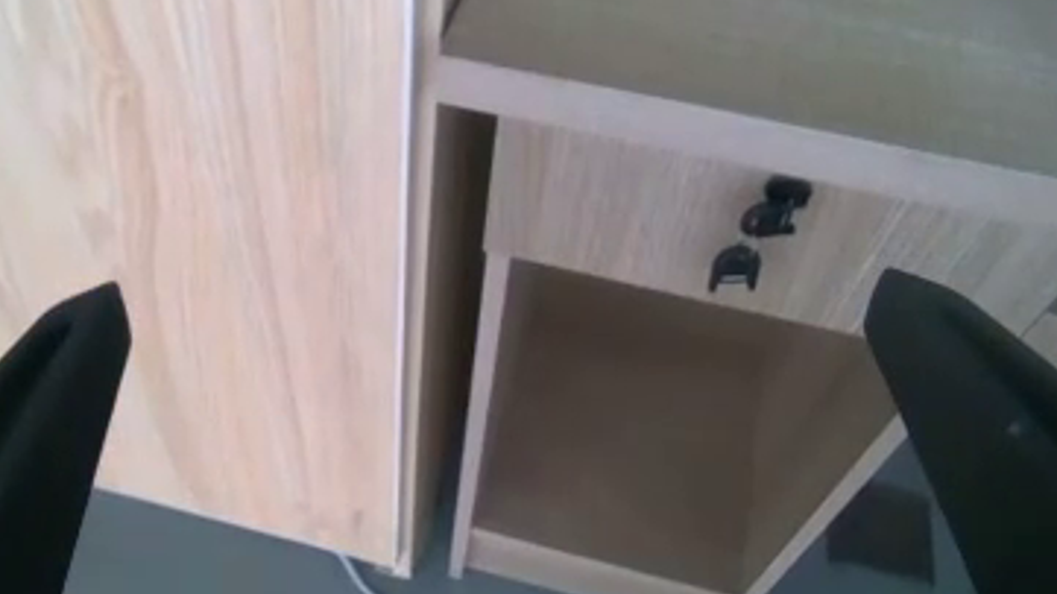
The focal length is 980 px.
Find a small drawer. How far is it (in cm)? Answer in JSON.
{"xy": [616, 212], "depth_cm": 53.0}
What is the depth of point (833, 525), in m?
1.122
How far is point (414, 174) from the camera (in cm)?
54.0
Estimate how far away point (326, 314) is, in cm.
66.2
